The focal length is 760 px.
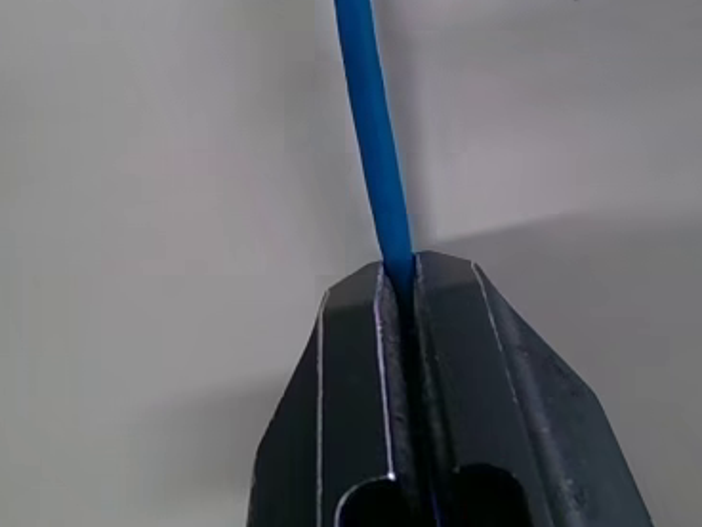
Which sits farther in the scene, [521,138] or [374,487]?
[521,138]

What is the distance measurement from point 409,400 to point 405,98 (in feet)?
0.165

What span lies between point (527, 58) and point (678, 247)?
0.032 metres

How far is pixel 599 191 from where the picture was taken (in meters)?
0.099

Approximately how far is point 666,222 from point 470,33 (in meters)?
0.037

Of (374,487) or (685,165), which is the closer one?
(374,487)

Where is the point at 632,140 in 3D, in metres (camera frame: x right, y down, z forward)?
(0.037, -0.016, 0.098)

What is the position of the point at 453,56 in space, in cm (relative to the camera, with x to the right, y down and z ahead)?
(1.4, -2.9, 10.6)

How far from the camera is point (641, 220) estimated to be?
0.097m

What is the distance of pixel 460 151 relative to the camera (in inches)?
4.15

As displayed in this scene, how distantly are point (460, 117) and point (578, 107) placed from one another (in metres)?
0.016

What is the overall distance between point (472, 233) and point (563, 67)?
26 millimetres

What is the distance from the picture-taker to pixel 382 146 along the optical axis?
0.292 ft

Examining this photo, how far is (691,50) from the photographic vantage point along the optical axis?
0.096 m

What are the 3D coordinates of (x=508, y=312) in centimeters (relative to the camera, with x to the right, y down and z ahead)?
(1.6, 0.5, 7.9)

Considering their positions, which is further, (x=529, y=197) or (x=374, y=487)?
(x=529, y=197)

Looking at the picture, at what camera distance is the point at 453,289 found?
8.1 cm

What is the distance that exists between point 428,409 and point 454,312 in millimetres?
11

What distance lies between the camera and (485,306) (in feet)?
0.255

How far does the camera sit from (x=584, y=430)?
0.222ft

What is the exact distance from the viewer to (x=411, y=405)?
73 millimetres
